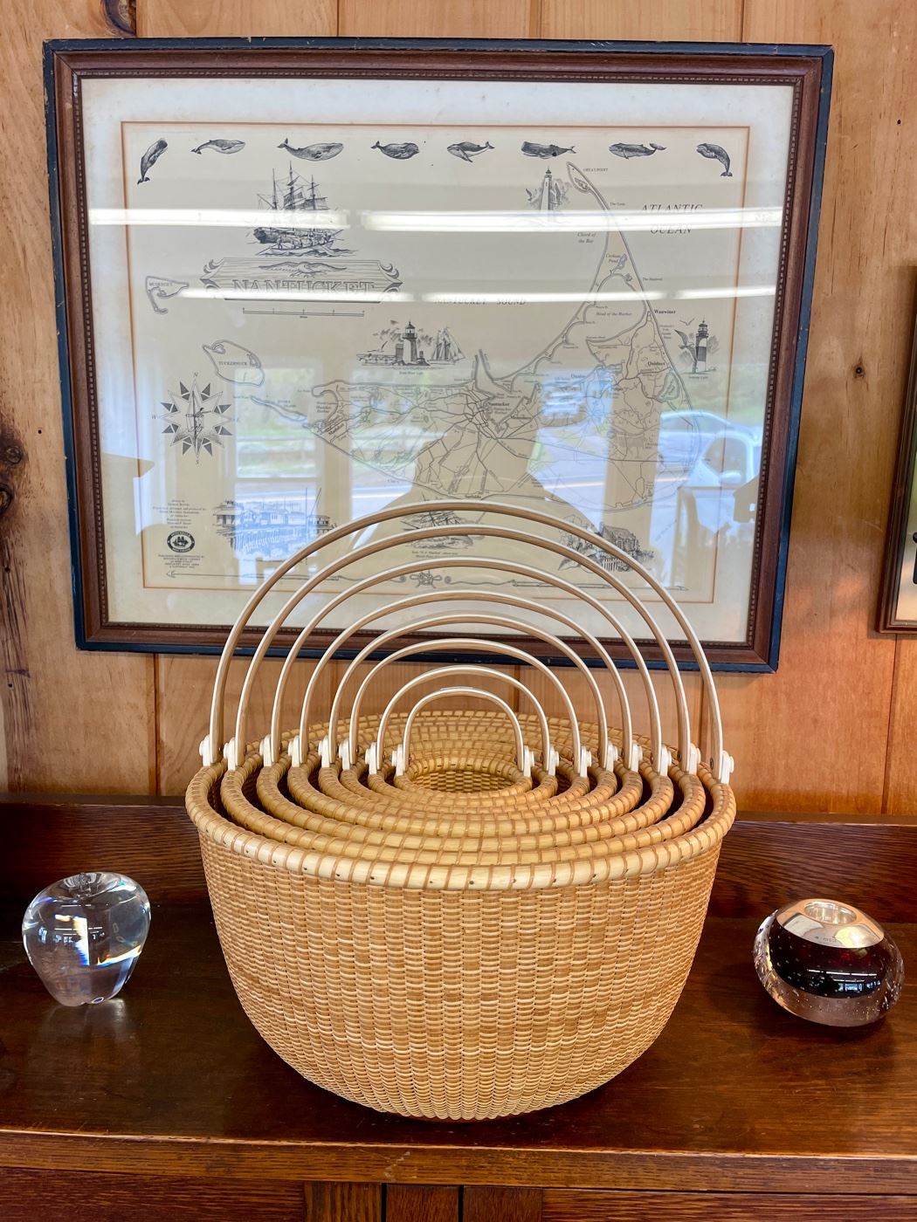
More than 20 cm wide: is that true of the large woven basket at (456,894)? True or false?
true
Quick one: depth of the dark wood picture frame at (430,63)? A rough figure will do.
78 cm
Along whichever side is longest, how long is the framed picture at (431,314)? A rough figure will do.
56 cm
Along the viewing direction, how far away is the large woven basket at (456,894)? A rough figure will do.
56 cm
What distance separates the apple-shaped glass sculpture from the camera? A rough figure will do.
72 cm
